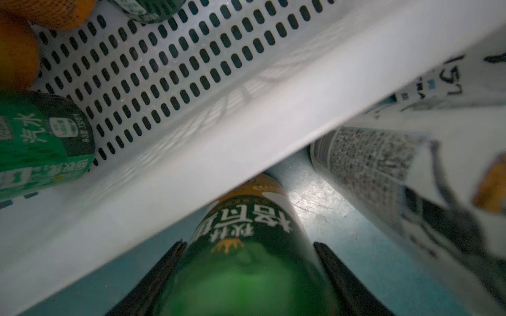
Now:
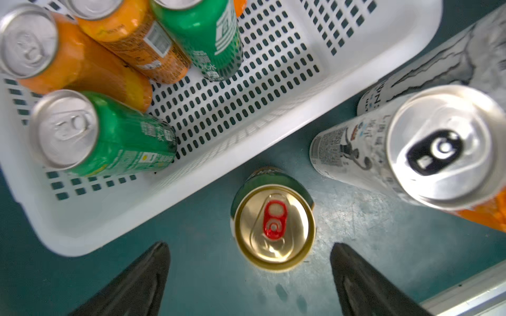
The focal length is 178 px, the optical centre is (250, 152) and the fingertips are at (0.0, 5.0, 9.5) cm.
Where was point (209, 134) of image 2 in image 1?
[148, 120]
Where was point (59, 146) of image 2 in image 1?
out of view
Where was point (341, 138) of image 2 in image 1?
[413, 171]
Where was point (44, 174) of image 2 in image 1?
out of view
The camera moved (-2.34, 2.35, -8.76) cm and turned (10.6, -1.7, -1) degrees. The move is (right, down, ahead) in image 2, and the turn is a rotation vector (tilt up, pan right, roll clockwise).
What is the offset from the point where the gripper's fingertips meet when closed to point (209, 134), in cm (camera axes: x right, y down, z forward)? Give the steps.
Match in image 1: (148, 120)
Lens distortion: small
Without the rotation = (148, 120) rotated by (-10.6, 1.7, 1) degrees = (157, 152)
Disparity in x = 157 - 209 = -52 px
Pixels from centre = 157 - 250 = -93 px
Depth = (focal length * move right - pixels from centre * move ahead) / disparity = (178 * (-2.34) - (-93) * (-8.76)) / (-52) = (-416.52 - 814.68) / (-52) = -1231.2 / (-52) = 23.7 cm
Right of the camera ~ -5.5 cm
Down from the camera ~ -2.2 cm
Offset = (right, down, depth) - fingertips = (-5.5, -2.2, 23.7) - (0.0, 5.0, 9.5) = (-5.5, -7.2, 14.2) cm
Between the fingers? no
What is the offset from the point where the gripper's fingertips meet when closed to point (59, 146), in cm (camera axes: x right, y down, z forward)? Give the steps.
Match in image 1: out of view, so can't triangulate
Depth by eye ~ 12.6 cm
Right of the camera = (x - centre x) * depth / focal length = (59 - 250) * 12.6 / 178 = -13.5 cm
Down from the camera = (y - centre y) * depth / focal length = (146 - 152) * 12.6 / 178 = -0.4 cm
Offset = (right, down, depth) - fingertips = (-13.5, -0.4, 12.6) - (0.0, 5.0, 9.5) = (-13.5, -5.4, 3.1) cm
Between the fingers? no
